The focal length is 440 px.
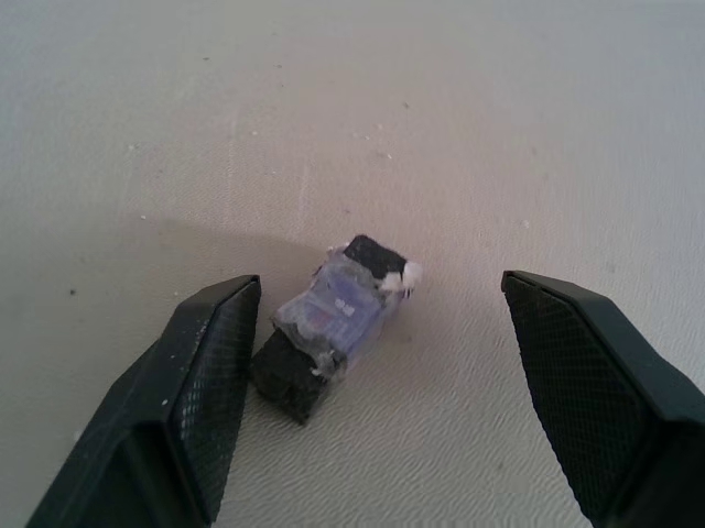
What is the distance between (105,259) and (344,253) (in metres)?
0.065

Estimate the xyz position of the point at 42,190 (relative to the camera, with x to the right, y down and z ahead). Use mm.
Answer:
(-87, -21, 123)

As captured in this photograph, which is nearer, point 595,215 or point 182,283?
point 182,283

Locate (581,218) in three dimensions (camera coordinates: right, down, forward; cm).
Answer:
(7.4, -1.4, 13.6)

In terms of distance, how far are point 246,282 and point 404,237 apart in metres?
0.053

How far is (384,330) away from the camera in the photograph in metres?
0.109

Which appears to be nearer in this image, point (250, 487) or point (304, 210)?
point (250, 487)

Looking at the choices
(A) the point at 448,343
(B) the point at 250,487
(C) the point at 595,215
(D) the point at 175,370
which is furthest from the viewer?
(C) the point at 595,215

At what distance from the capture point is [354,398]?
9.9 centimetres

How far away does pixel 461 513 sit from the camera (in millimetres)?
88

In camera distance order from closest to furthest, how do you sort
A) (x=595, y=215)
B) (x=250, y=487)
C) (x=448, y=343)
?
(x=250, y=487) < (x=448, y=343) < (x=595, y=215)

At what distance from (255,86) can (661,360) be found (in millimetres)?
140

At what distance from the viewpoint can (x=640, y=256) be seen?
13.1 centimetres

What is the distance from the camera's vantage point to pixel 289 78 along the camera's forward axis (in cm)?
15.5

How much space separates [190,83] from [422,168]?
0.085 meters

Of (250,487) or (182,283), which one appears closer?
(250,487)

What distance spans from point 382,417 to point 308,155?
0.269 ft

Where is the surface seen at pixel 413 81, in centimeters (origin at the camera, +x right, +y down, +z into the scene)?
(2.5, -6.8, 16.2)

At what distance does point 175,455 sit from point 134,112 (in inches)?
4.75

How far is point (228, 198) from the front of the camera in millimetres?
127

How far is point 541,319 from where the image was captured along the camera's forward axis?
83 mm

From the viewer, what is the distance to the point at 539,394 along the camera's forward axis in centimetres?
8.3

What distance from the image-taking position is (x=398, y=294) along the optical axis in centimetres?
9.7
